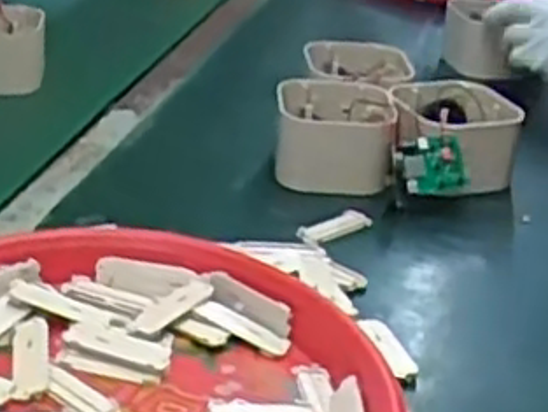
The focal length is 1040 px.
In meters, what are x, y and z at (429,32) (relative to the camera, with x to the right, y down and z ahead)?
(0.171, -0.190, 1.148)

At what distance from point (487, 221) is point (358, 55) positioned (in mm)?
196

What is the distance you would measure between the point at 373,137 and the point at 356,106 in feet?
0.195

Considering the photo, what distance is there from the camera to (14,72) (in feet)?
2.941

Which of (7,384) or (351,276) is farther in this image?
(351,276)

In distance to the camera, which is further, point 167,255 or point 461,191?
point 461,191

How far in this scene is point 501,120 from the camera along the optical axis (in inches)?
30.92

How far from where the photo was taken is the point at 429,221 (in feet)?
2.457

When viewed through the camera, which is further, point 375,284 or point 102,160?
point 102,160

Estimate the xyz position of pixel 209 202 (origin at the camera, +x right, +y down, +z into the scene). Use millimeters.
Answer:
(-49, -3, 792)

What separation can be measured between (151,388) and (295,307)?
0.097 m

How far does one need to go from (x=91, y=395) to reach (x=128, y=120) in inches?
13.80

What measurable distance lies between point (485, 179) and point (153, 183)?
248 millimetres

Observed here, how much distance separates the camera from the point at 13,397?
519mm

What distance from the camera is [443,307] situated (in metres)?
0.658

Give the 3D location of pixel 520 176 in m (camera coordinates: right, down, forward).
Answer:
(0.183, -0.023, 0.792)

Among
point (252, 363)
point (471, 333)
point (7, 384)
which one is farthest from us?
point (471, 333)

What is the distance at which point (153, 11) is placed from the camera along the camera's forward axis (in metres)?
1.299

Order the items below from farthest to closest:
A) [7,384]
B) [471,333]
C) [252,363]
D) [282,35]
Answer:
[282,35] > [471,333] > [252,363] > [7,384]

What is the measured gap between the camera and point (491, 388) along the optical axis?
59.6cm

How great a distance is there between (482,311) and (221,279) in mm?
168

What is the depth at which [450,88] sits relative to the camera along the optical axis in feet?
2.619

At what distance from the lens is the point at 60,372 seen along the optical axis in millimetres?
545
